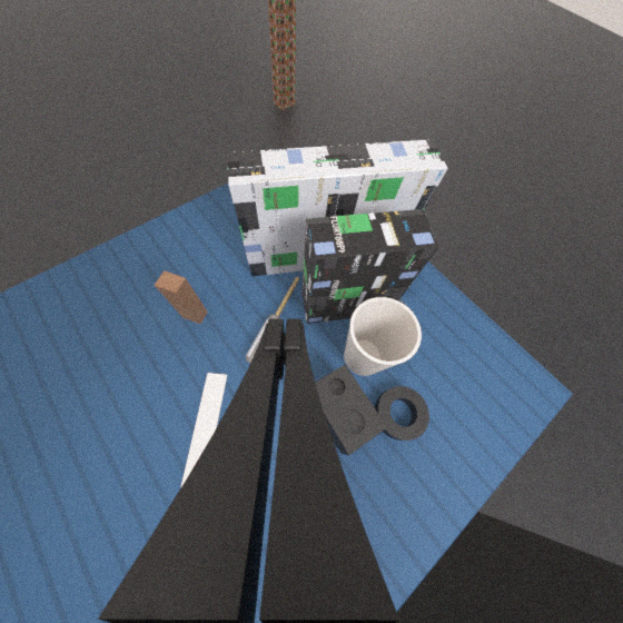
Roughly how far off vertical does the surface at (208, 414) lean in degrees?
90 degrees
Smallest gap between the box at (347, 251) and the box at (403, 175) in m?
0.038 m
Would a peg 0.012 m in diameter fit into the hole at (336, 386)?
yes
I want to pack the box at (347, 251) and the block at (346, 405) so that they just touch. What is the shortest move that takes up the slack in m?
0.073 m
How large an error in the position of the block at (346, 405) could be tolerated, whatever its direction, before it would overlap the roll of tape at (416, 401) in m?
0.006 m
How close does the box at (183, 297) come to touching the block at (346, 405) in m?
0.167 m
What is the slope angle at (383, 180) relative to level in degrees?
90 degrees
